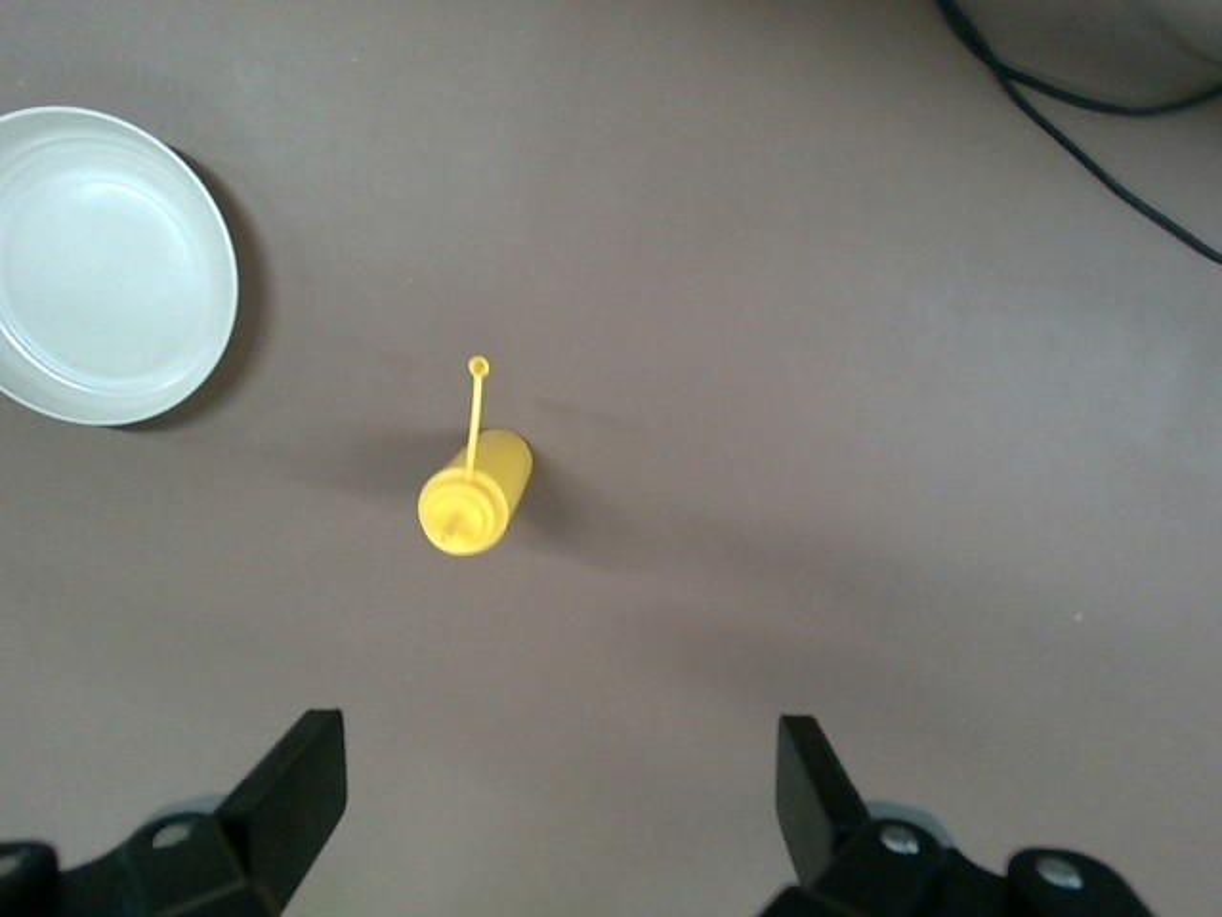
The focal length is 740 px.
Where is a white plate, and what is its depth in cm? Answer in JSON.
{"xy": [117, 249], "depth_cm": 49.1}
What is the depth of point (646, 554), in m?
0.543
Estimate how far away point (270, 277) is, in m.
0.502
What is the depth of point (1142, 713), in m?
0.575
